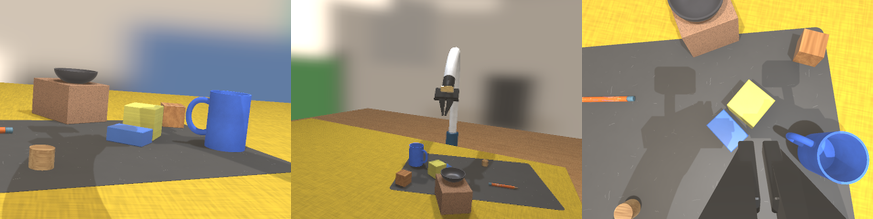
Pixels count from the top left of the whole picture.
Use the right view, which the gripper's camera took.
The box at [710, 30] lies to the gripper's left.
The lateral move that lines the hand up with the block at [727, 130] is 0.03 m to the left.
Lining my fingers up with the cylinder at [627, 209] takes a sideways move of 0.19 m to the left.
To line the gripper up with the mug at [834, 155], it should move 0.16 m to the right and 0.16 m down.
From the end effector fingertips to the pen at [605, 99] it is 0.36 m.
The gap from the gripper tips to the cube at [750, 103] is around 0.20 m.
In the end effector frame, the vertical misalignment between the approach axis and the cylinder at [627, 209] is 0.22 m down.
